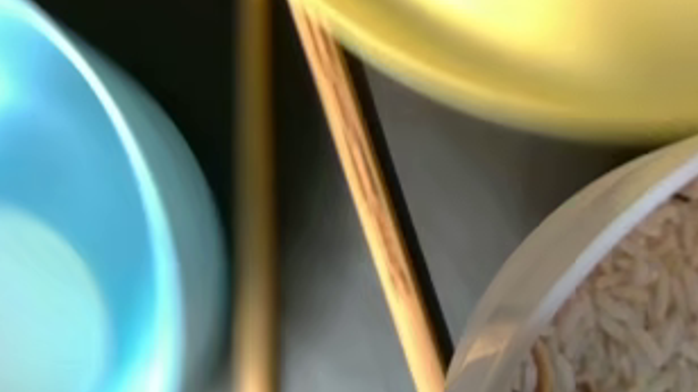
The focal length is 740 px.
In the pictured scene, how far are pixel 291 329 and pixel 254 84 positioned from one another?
0.06 m

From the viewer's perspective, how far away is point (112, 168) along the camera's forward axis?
174mm

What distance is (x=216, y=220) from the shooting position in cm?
17.2

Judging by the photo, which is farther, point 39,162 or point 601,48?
point 39,162

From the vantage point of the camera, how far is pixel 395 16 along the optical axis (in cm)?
15.3

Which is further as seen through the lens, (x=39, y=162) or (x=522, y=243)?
(x=39, y=162)

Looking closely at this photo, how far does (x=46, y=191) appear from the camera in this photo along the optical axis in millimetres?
179

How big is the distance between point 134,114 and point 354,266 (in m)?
0.06

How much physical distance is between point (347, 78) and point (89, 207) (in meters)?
0.07

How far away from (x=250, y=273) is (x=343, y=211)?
0.085 feet

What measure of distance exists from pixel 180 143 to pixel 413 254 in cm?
5.9

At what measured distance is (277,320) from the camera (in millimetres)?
170

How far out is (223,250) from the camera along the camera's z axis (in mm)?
172

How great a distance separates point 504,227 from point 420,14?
0.05 metres

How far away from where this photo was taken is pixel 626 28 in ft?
0.48

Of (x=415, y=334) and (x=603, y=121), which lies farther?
(x=415, y=334)

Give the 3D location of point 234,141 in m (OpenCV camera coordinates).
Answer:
(-0.025, -0.012, 0.170)

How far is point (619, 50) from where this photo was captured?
0.481ft

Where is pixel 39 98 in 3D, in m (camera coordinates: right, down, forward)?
(-0.070, -0.022, 0.176)

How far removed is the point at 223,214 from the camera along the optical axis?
0.565 ft

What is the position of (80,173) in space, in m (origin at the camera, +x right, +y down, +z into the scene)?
(-0.061, -0.005, 0.177)
